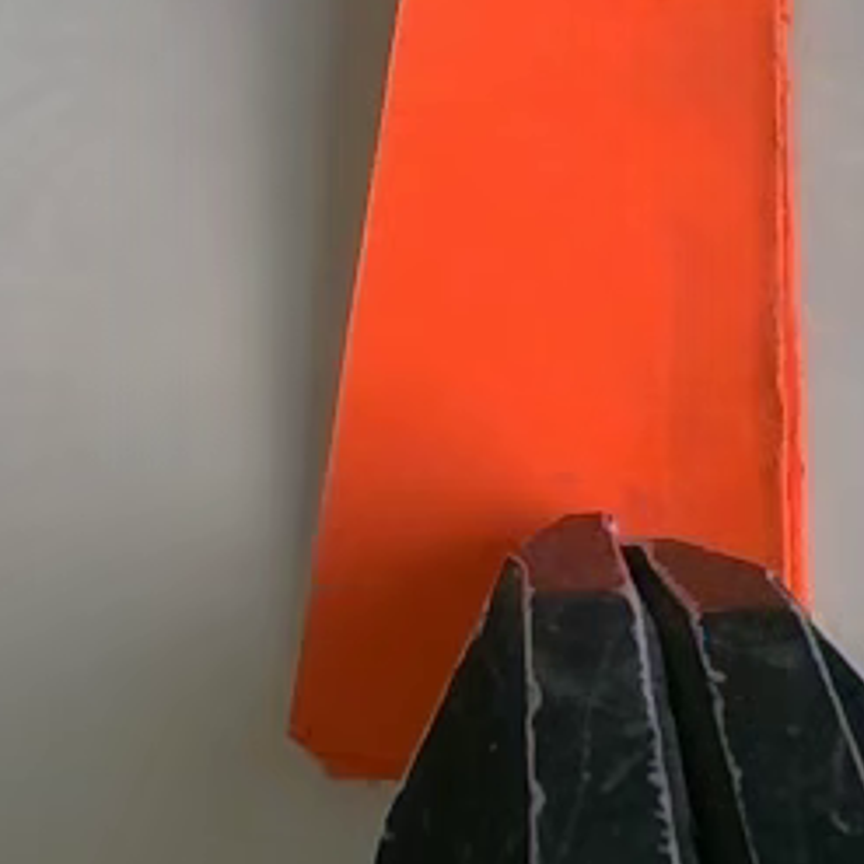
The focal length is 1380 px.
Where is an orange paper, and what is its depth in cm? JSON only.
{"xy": [578, 309], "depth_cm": 11.1}
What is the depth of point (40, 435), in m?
0.12
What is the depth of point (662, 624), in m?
0.08
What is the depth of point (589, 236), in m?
0.11
